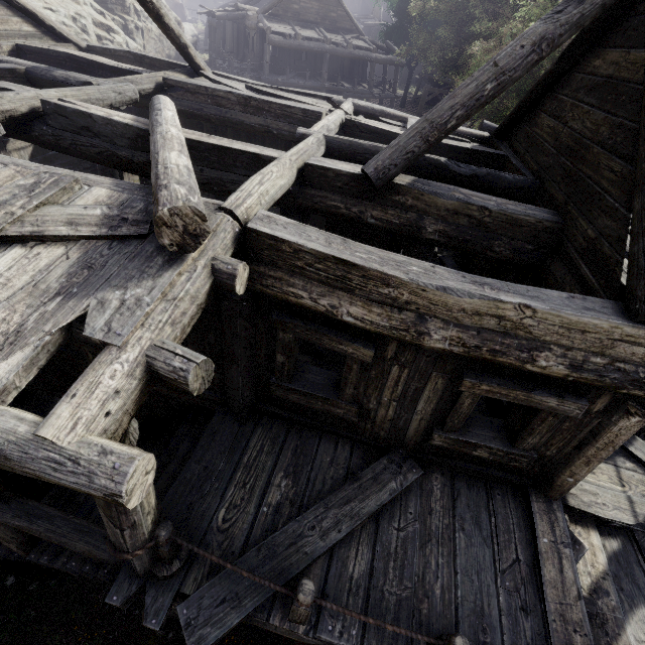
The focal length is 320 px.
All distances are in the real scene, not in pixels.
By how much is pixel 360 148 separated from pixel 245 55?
96.1 ft

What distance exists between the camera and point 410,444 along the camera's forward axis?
4.84 m

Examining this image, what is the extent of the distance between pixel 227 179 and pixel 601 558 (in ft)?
26.4

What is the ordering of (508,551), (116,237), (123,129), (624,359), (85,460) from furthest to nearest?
(123,129) → (508,551) → (624,359) → (116,237) → (85,460)

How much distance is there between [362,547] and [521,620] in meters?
1.98

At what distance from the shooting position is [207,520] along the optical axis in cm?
404

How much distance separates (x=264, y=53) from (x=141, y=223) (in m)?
26.7

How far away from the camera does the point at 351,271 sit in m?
3.33

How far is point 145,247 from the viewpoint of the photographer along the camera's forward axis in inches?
115

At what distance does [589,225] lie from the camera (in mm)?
4270

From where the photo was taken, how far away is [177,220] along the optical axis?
8.63 ft

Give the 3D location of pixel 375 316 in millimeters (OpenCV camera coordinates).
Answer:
(576, -60, 3514)

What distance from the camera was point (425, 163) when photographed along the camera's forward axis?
620 cm

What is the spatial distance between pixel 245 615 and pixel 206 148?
635 cm

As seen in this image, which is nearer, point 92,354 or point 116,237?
point 116,237

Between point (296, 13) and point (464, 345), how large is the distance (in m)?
31.0

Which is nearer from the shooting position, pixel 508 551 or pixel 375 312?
pixel 375 312

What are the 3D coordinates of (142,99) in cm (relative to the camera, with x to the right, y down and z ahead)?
(-492, -610, 881)

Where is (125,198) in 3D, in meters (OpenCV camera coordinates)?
(-2.06, -1.30, 3.37)

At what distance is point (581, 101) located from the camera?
214 inches

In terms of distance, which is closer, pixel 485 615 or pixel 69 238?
pixel 69 238

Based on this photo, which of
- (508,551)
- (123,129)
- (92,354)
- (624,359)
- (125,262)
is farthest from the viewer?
(123,129)

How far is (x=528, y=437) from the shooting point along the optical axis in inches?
163
